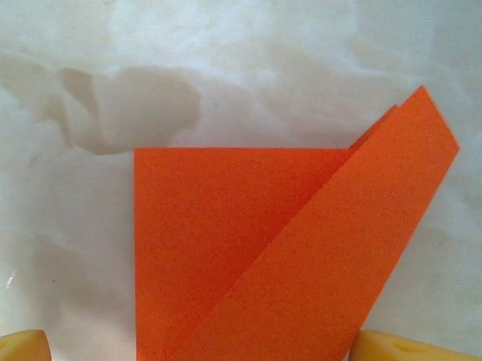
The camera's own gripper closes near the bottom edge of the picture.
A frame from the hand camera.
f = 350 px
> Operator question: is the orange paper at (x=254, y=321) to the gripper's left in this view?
nope
